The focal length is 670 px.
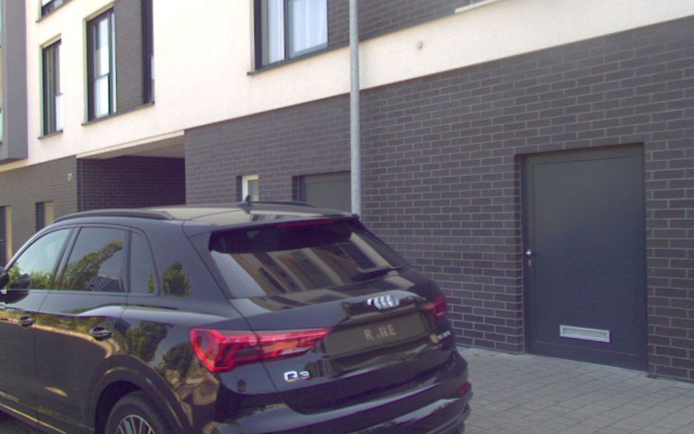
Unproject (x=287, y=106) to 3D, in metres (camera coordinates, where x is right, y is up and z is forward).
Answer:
(-0.88, 1.53, 9.50)

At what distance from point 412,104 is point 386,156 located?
2.28 feet

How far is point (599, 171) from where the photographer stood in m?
6.77

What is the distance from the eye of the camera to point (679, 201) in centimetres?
623

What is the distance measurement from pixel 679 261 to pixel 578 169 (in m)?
1.20

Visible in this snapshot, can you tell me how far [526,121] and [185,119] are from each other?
611cm

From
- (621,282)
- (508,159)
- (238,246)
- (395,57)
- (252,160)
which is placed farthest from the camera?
(252,160)

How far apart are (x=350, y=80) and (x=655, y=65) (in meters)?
3.47

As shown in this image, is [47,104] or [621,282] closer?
[621,282]

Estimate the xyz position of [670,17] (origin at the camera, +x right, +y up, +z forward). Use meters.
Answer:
(2.66, 1.63, 6.23)

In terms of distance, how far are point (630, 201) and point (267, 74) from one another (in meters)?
5.13

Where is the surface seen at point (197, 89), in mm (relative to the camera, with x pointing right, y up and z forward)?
(-2489, 2075, 10906)

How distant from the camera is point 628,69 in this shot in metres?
6.48

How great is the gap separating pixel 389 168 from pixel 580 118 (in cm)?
226

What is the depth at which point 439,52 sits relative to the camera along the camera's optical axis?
25.5 feet

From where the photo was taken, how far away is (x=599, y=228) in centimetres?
675

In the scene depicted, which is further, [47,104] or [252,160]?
[47,104]

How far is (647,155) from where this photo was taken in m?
6.49

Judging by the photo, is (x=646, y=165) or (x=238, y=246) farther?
(x=646, y=165)

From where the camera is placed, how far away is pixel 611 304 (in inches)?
267

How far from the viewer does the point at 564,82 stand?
6816mm

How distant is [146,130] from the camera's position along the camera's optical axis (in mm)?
12057

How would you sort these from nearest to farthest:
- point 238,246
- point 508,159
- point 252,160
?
point 238,246 → point 508,159 → point 252,160
